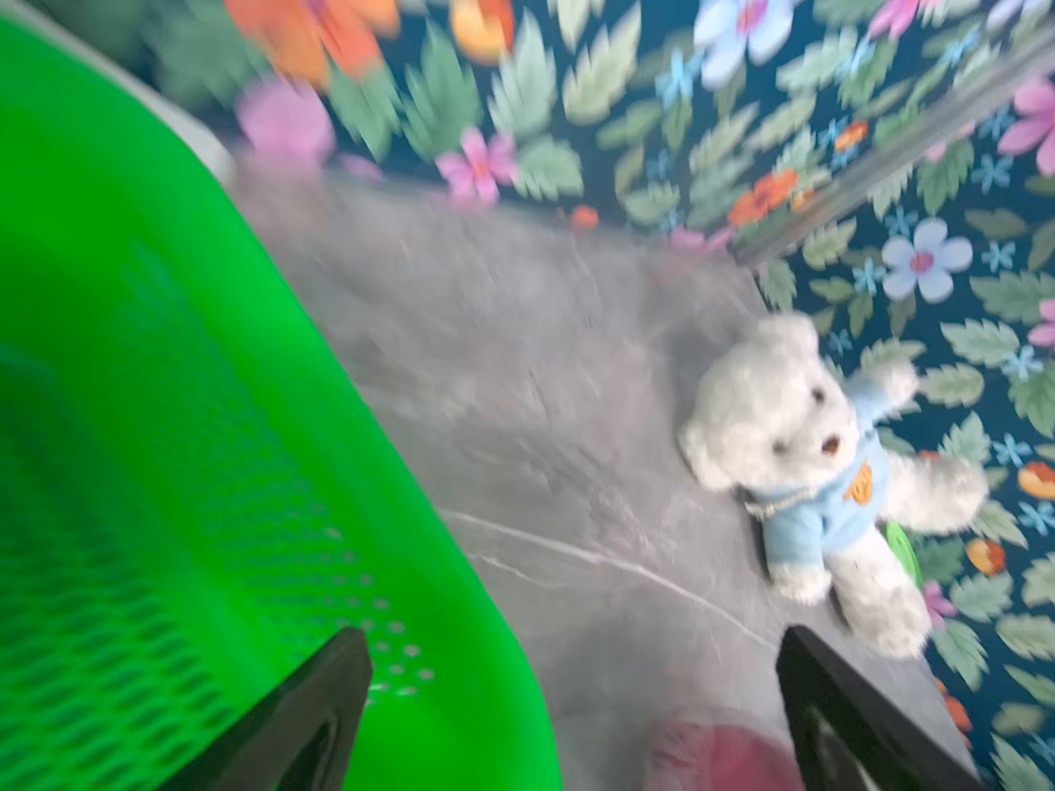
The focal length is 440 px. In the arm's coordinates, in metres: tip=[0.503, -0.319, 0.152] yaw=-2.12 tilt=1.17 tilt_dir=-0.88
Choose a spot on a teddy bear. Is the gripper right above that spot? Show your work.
Teddy bear: at (781, 435)
Where the gripper would land: (502, 660)
Error right in the image ≈ 0.234 m
Error up in the image ≈ 0.152 m
Image right, in the arm's axes = (cos(yaw), sin(yaw)) = (cos(-2.12), sin(-2.12)) = (-0.522, -0.853)
Image up, in the arm's axes = (-sin(yaw), cos(yaw)) = (0.853, -0.522)
Move = error right · image right + error up · image up = 0.234 · (-0.522, -0.853) + 0.152 · (0.853, -0.522) = (0.008, -0.279) m
Goal = tip + move = (0.503, -0.319) + (0.008, -0.279) = (0.511, -0.598) m
Distance to move = √(0.008² + (-0.279)²) = 0.279 m
Lined up (within 0.02 m)? 0.279 ≥ 0.02, so no
